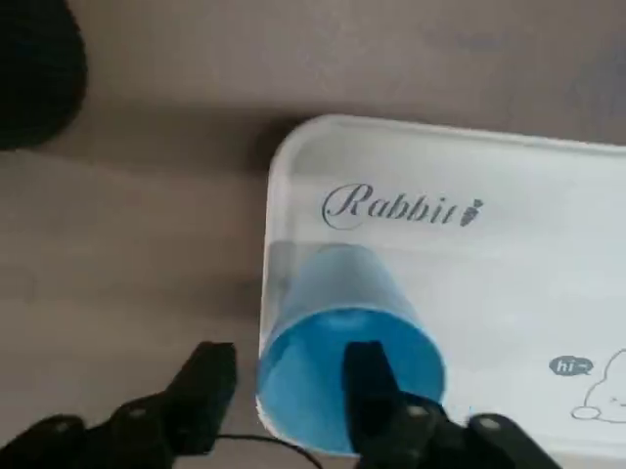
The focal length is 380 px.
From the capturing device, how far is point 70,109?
190 mm

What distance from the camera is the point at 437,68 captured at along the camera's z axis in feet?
0.60

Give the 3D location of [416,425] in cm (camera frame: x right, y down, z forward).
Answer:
(2.5, 4.6, 9.3)

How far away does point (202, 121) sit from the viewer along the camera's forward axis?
0.20 meters

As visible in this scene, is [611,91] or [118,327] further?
[118,327]

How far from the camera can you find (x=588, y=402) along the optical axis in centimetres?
25.5

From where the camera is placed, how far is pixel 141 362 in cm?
25.2

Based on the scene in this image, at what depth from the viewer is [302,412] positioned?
0.17 meters

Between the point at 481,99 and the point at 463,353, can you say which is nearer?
the point at 481,99

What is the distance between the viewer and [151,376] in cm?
25.6

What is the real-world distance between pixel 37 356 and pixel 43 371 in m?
0.01

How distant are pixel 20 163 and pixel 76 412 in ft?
0.59

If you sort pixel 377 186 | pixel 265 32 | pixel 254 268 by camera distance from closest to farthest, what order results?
pixel 265 32, pixel 377 186, pixel 254 268

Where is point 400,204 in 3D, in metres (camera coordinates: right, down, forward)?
(0.046, -0.019, 0.207)

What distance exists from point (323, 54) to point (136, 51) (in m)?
0.09

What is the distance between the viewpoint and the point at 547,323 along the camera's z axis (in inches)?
9.18

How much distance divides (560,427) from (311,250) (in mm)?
220

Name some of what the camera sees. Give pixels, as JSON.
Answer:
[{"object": "blue cup", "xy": [342, 341]}]
